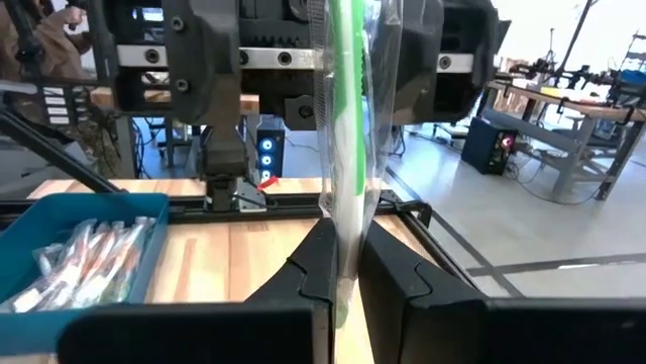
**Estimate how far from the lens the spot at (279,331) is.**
about 0.04m

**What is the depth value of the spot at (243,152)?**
about 0.57m

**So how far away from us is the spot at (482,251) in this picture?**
about 2.15m

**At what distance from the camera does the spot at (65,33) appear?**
about 1.51m

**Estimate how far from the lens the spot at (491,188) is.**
about 3.07m

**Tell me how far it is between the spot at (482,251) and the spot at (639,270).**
about 1.00m

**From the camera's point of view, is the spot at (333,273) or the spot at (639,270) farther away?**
the spot at (639,270)

